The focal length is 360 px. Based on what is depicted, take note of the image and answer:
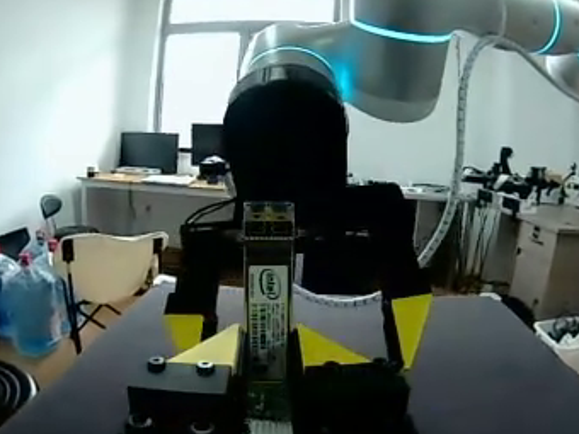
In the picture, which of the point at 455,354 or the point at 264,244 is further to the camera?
the point at 455,354

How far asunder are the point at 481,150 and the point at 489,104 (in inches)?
16.10

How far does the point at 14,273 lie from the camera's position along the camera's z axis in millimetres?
1334

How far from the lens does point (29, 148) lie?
1914 millimetres

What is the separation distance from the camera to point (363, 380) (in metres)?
0.08

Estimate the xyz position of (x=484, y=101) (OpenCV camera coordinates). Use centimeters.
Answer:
(168.5, -95.4, 262.7)

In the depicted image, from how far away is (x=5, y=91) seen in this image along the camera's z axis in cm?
159.6

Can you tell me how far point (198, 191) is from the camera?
2.35 meters

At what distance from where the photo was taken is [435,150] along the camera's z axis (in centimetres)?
285.1

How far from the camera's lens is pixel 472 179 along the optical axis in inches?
86.99

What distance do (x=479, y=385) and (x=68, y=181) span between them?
2829 millimetres

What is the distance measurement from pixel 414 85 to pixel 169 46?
333.3 cm

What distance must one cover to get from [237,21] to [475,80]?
2184mm

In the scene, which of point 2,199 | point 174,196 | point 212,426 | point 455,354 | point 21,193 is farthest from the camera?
point 174,196

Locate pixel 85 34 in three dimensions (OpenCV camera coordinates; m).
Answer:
(-1.611, -1.438, 2.247)

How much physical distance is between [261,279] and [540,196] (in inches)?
89.43

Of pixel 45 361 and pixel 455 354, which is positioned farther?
pixel 45 361

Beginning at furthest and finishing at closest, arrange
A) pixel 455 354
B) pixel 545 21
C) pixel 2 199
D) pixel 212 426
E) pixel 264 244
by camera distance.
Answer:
pixel 2 199 > pixel 455 354 > pixel 545 21 > pixel 264 244 > pixel 212 426

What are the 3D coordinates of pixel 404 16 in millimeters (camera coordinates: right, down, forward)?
(96, -161, 247)

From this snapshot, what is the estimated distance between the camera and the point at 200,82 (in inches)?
119.86

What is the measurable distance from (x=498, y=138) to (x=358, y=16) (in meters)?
2.92

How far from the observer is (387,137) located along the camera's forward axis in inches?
113.34
